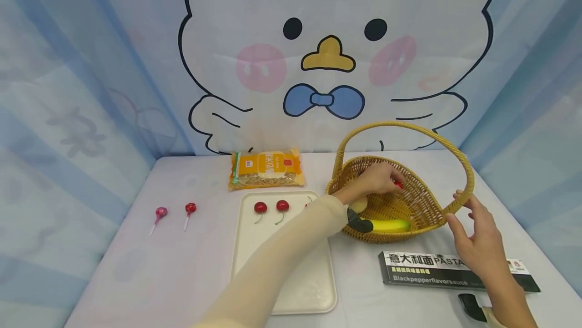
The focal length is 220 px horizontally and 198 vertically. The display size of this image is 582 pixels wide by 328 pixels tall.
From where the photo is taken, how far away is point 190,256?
19.28 inches

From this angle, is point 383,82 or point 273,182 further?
point 273,182

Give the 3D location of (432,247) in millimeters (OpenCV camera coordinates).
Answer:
(330, 209, 508)

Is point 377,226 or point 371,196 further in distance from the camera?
point 371,196

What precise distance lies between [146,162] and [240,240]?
1.325 feet

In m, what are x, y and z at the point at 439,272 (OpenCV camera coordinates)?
(0.303, 0.237, 0.444)

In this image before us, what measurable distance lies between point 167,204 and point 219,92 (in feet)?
1.155

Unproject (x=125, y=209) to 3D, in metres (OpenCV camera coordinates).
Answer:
(-0.424, 0.125, 0.570)

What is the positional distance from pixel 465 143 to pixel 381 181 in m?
0.440

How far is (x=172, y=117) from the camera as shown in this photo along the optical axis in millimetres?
624

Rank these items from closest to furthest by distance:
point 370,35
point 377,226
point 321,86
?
point 370,35 → point 377,226 → point 321,86

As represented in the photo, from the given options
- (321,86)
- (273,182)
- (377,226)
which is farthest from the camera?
(273,182)

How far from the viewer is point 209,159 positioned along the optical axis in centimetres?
70.7

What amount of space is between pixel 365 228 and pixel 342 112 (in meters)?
0.347

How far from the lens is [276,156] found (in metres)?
0.678

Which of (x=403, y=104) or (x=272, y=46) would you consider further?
(x=403, y=104)

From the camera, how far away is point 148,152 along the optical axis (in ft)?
2.217

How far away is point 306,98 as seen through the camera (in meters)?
0.589

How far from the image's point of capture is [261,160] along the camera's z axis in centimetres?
65.5

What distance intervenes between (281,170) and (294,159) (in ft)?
0.220

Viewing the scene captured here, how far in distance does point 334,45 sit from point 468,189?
41.4 centimetres

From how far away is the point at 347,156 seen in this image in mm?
743

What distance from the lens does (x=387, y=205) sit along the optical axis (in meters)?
0.581
